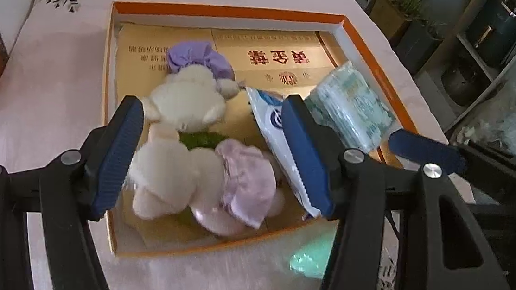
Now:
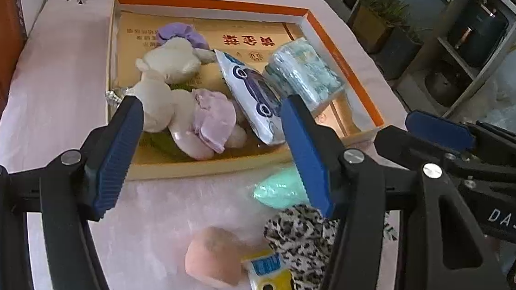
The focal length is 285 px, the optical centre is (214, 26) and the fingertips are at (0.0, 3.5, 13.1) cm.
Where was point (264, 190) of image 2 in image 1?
[302, 257]
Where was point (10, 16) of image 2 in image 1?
out of view
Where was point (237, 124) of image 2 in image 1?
[276, 190]
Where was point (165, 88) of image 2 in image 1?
[182, 150]
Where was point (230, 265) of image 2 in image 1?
out of view
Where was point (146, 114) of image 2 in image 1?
[158, 195]
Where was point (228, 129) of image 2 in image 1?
[267, 204]
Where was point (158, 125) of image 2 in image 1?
[174, 208]
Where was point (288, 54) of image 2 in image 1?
[335, 88]
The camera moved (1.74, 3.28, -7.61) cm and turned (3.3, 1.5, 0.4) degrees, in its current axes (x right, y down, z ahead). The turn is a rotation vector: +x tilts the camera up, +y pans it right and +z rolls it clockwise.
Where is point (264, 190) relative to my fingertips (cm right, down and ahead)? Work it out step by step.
Same point in image 1: (302, 257)
Lens distortion: too large to triangulate
Estimated depth ~ 20.8 cm
Right of the camera ~ 4.1 cm
Down from the camera ~ 13.7 cm
From the fingertips = (right, down, depth) - fingertips = (4.1, 13.7, 20.8) - (0.0, 3.5, 13.1) = (4.1, 10.2, 7.7) cm
Would the fingertips close on that exact spot? no
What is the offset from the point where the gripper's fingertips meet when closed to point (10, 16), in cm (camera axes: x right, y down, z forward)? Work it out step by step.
Same point in image 1: out of view, so can't triangulate
Estimated depth ~ 25.1 cm
Right of the camera ~ -22.1 cm
Down from the camera ~ -1.1 cm
From the fingertips = (right, down, depth) - fingertips = (-22.1, -1.1, 25.1) - (0.0, 3.5, 13.1) = (-22.1, -4.6, 12.0) cm
Would the fingertips close on that exact spot? no
